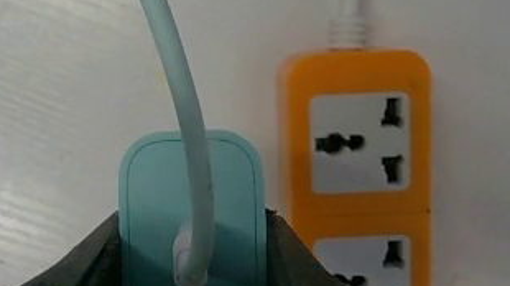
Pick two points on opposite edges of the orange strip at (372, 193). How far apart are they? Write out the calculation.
Actual size ≈ 5.1 cm
Opposite edges: (282, 193), (431, 193)
Size in pixels = 431 - 282 = 149 px
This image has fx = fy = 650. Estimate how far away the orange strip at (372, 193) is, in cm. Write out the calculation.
Distance from the camera = focal length · actual size / size in pixels = 650 · 5.1 / 149 = 22.2 cm
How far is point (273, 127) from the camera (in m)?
0.248
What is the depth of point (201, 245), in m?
0.119
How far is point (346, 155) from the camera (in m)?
0.218
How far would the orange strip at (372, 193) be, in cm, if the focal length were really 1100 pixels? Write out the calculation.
Distance from the camera = focal length · actual size / size in pixels = 1100 · 5.1 / 149 = 37.7 cm
